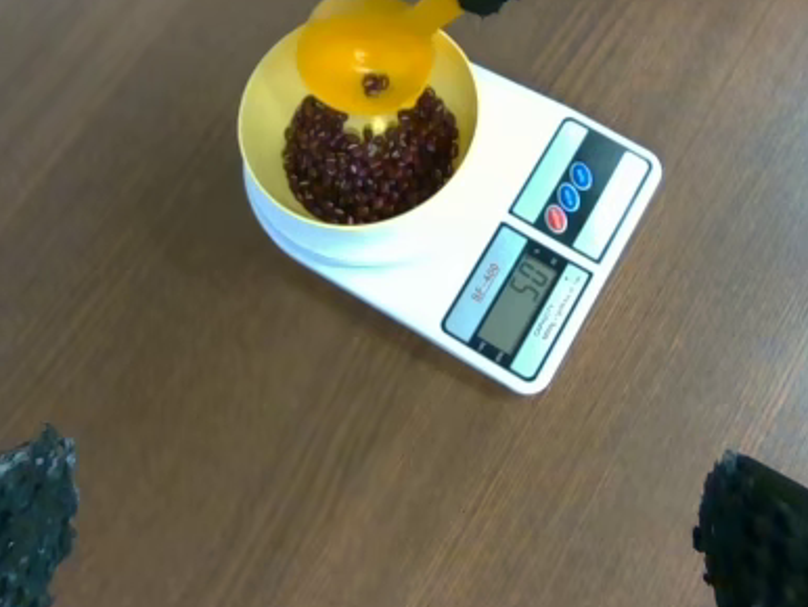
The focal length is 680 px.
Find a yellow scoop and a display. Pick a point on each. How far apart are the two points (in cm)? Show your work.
Yellow scoop: pixel (367, 47), depth ≈ 31.8 cm
Display: pixel (511, 315), depth ≈ 35.5 cm
Offset across the image ≈ 14.8 cm
Depth offset = 35.5 - 31.8 = 3.7 cm
Straight-line distance = √(offset across the image² + depth offset²) = √(14.8² + 3.7²) = 15.3 cm
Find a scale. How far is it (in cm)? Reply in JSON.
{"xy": [549, 191], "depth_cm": 37.2}
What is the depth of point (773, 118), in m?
0.393
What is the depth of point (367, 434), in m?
0.363
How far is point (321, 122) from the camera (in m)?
0.369
